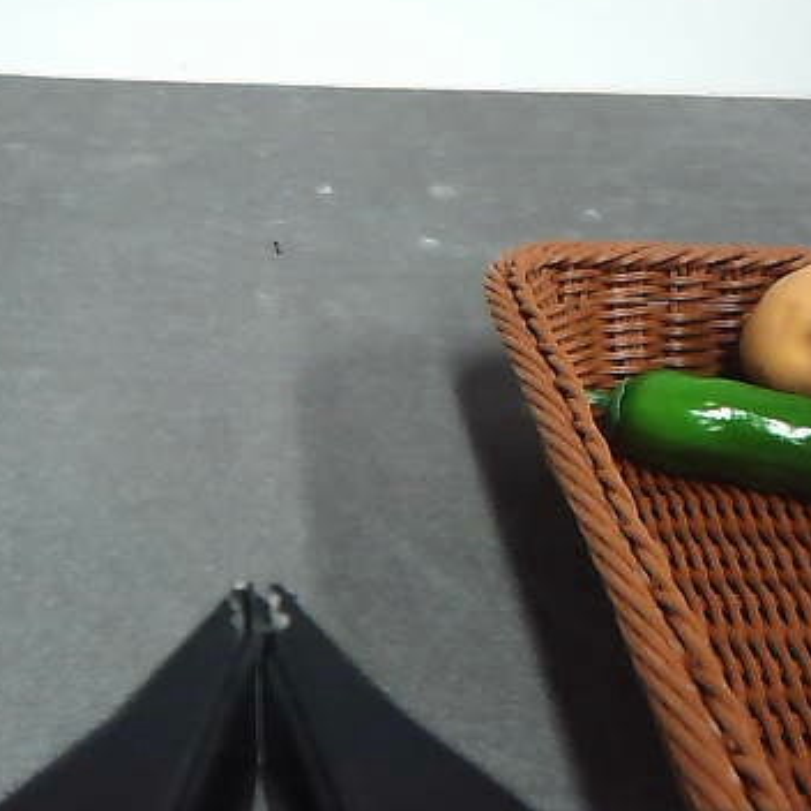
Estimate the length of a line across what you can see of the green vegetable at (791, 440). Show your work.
Actual size ≈ 3.0 cm
Edges: (779, 490), (803, 396)
Apparent size = √((803 - 779)² + (490 - 396)²) = 97 px
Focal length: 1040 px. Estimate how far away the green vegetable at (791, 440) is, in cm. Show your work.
Depth = focal length · actual size / apparent size = 1040 · 3.0 / 97 = 32.2 cm
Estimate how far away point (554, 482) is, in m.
0.357
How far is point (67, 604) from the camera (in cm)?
30.0
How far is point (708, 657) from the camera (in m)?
0.210
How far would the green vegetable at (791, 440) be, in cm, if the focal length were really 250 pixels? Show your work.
Depth = focal length · actual size / apparent size = 250 · 3.0 / 97 = 7.7 cm
